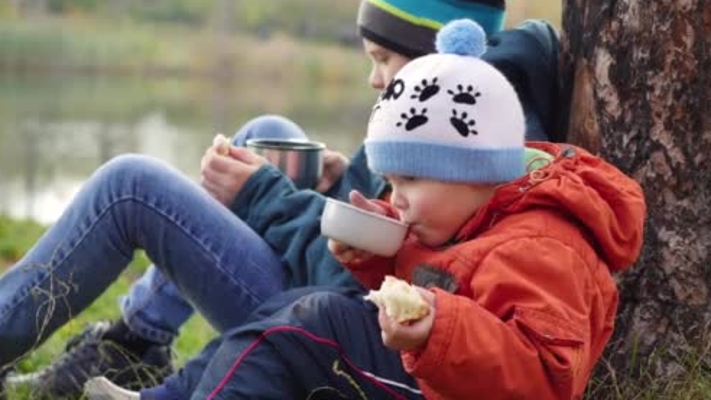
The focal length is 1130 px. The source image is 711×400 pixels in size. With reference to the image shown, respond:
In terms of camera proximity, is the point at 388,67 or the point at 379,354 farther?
the point at 388,67

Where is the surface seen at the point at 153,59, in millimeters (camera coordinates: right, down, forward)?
(-4140, -2878, 23135)

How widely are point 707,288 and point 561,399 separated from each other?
69 cm

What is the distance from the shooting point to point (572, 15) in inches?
93.1

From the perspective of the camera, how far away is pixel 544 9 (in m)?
31.0

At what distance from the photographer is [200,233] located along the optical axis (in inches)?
90.6

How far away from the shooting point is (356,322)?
6.25 feet

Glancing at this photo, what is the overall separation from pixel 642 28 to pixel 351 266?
0.77 meters

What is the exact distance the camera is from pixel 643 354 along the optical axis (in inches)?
89.1

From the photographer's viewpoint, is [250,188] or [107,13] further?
[107,13]

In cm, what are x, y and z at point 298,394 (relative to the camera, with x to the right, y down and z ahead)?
(-10, 33, 190)

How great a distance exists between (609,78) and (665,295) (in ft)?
1.46

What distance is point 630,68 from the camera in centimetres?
224

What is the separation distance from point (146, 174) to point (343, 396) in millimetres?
685

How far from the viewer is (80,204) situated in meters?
2.34

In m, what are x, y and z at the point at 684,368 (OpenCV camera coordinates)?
(0.64, 0.33, 2.20)

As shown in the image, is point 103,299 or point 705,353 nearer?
point 705,353

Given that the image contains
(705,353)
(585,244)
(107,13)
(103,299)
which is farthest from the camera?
(107,13)

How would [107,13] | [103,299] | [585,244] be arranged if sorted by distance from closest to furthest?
[585,244]
[103,299]
[107,13]

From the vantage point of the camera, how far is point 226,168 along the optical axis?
7.98 feet

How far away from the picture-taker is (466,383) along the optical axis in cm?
161

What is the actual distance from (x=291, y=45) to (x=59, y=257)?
24.4m

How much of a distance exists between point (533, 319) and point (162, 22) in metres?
37.2
